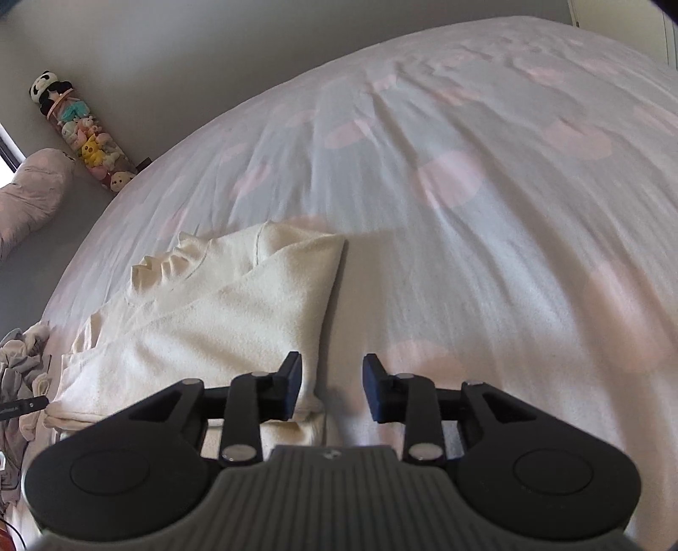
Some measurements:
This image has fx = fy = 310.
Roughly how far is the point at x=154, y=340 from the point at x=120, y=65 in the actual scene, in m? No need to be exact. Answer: 2.00m
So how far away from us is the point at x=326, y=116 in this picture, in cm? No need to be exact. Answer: 45cm
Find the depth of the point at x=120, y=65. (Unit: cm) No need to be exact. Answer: 123cm
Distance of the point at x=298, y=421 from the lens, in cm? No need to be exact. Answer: 17cm
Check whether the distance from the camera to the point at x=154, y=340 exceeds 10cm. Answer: Yes
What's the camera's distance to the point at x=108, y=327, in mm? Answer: 346mm
